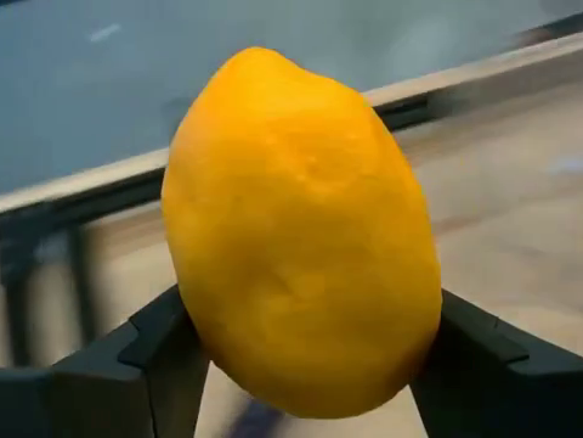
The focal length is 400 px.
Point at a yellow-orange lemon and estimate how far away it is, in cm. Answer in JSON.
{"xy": [303, 231], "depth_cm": 6.8}
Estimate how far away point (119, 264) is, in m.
0.324
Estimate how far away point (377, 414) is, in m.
0.284
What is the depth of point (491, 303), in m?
0.299
